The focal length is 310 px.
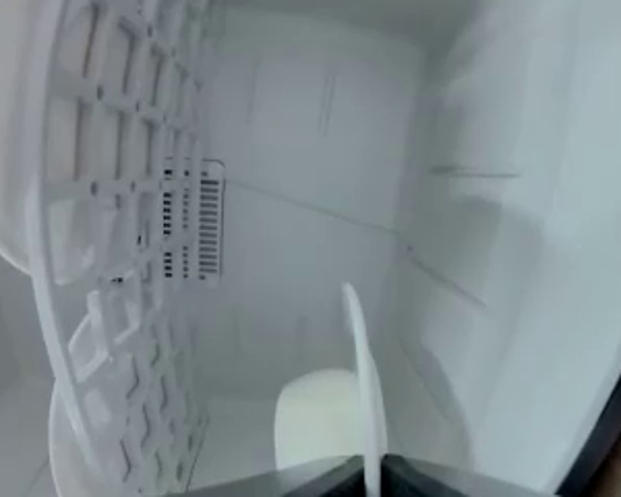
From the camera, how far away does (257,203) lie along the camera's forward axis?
255 millimetres

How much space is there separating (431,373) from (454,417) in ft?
0.109

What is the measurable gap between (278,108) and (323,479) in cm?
24.0

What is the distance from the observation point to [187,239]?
249 mm

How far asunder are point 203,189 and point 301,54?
125 millimetres

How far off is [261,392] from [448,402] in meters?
0.203

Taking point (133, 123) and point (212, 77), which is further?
point (212, 77)

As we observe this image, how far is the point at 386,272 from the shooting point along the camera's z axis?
254 mm

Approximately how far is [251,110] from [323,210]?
95 mm

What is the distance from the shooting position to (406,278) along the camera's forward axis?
211mm

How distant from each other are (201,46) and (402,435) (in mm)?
309

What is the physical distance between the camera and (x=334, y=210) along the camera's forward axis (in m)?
0.253

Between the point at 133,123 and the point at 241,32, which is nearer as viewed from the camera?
the point at 133,123

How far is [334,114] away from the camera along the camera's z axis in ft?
0.785

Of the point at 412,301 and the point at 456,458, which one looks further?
the point at 412,301

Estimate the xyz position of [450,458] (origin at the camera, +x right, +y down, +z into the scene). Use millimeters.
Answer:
(64, 99, 117)

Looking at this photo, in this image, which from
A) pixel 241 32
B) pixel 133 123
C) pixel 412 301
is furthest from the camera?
pixel 241 32

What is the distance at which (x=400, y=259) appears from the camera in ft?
0.744

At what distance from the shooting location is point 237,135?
0.809 ft

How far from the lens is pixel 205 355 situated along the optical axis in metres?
0.278

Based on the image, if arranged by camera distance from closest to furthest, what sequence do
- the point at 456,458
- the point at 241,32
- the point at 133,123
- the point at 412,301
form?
the point at 456,458, the point at 133,123, the point at 412,301, the point at 241,32

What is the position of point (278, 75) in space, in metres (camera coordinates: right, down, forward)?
(-0.028, -0.131, 0.235)

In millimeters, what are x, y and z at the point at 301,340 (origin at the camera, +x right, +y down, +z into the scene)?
(-10, 81, 273)
